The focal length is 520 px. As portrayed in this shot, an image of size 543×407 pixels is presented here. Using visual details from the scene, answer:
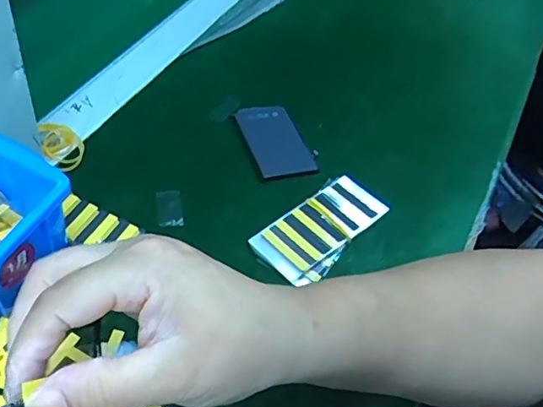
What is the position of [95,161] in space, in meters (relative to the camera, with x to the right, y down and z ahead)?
(-0.138, -0.033, 0.401)

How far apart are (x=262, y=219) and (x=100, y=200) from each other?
0.118 metres

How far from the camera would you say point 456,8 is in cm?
65.0

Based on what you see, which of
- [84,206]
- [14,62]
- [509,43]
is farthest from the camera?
[509,43]

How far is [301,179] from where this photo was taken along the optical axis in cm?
41.7

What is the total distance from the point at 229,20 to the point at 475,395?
42.8cm

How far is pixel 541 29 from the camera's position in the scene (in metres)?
0.646

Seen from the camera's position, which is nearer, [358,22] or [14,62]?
[14,62]

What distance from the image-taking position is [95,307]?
0.587 feet

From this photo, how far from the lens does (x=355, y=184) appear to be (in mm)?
414

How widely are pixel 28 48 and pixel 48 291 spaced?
2.344 metres

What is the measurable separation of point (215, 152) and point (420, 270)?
0.676ft

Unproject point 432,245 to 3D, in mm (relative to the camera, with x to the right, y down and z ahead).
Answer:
(120, 33, 410)

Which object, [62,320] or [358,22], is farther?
[358,22]

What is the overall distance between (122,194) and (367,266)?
18.5 cm

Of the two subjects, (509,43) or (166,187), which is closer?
(166,187)

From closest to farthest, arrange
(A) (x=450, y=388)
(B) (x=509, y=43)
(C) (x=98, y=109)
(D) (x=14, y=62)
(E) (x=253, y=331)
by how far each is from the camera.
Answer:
1. (E) (x=253, y=331)
2. (A) (x=450, y=388)
3. (D) (x=14, y=62)
4. (C) (x=98, y=109)
5. (B) (x=509, y=43)

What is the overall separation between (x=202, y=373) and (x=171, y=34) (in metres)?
0.444

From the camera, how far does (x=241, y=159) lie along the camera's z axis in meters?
0.421

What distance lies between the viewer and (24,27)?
6.989ft

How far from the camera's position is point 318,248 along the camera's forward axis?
367mm

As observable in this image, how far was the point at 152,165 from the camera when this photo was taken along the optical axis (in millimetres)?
409

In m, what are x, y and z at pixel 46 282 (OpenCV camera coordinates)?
(-0.088, 0.031, 0.195)
